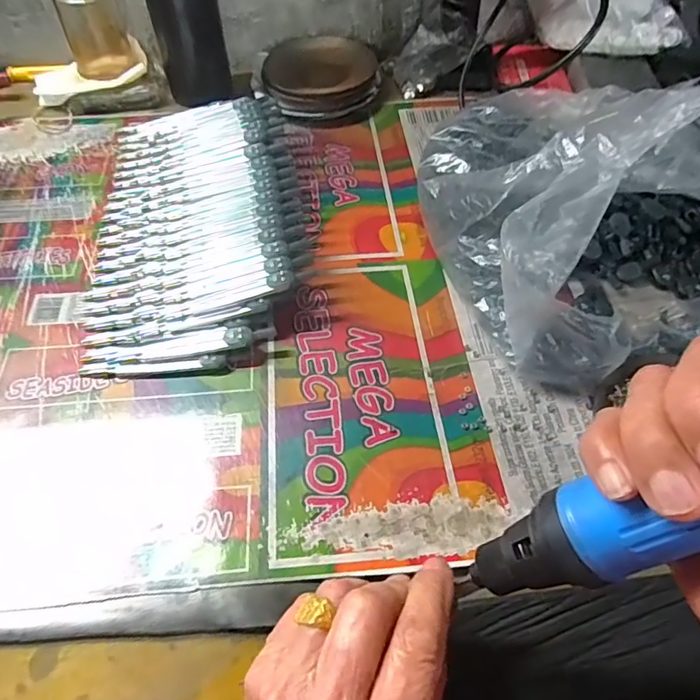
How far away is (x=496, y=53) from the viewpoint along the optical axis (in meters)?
0.601

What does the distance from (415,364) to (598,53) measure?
17.23 inches

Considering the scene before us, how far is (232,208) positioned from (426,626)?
0.321 meters

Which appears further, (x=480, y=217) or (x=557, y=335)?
(x=480, y=217)

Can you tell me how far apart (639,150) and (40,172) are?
1.583 feet

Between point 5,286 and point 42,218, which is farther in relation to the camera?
point 42,218

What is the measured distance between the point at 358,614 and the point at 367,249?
0.943 ft

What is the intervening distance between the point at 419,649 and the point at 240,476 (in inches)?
5.96

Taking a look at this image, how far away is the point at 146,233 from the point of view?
0.403m

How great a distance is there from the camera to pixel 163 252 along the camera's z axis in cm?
38.3

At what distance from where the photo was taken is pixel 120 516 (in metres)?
0.286

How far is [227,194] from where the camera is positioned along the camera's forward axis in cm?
41.0

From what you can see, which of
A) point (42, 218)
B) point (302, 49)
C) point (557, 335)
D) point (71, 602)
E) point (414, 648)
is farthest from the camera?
point (302, 49)

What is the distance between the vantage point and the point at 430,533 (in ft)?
0.926

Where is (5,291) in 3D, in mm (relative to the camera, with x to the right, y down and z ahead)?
(-257, -44, 384)

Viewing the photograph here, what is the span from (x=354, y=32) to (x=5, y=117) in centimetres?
37.8

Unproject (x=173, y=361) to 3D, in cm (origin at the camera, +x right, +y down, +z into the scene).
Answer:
(-11.7, 0.8, 34.2)

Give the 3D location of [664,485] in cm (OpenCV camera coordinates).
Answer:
(8.7, 3.7, 14.2)

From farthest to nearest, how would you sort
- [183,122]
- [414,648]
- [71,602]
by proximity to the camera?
[183,122]
[71,602]
[414,648]

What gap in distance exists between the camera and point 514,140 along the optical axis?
0.434m

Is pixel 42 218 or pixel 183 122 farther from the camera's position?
pixel 183 122

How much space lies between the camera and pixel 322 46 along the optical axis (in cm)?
56.4

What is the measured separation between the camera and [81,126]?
20.10 inches
